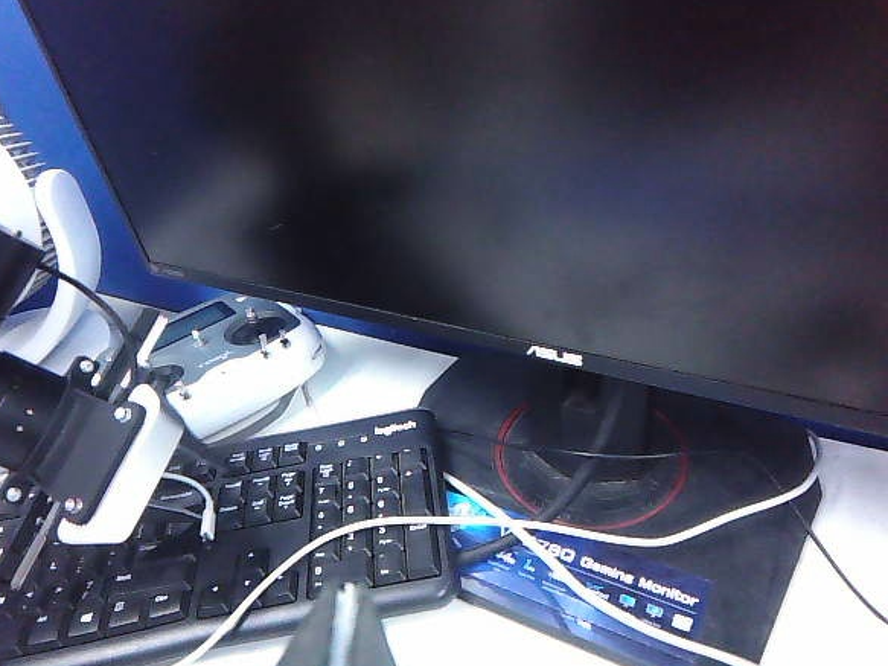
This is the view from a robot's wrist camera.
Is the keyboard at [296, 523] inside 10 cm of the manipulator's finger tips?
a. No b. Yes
a.
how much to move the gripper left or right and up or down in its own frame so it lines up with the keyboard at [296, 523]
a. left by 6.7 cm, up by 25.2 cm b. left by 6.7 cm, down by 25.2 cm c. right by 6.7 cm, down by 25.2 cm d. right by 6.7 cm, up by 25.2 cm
b.
